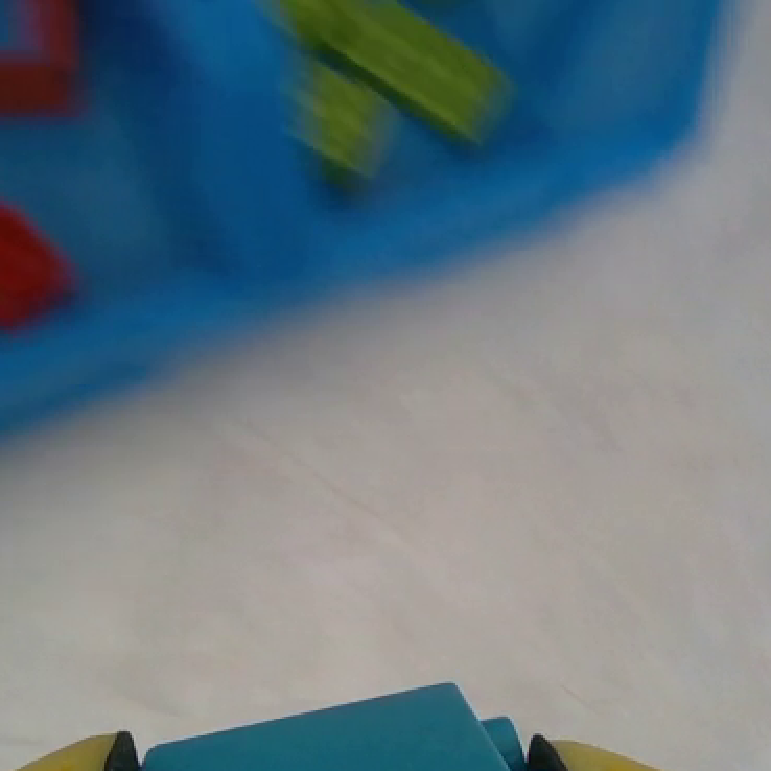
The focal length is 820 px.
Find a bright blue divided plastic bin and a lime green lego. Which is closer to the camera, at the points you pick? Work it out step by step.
Bright blue divided plastic bin: at (195, 92), depth ≈ 20.2 cm
Lime green lego: at (343, 109), depth ≈ 29.4 cm
Comparison: 20.2 < 29.4
Closer: bright blue divided plastic bin
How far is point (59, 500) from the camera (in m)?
0.280
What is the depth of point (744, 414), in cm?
32.1
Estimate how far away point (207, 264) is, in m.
0.247
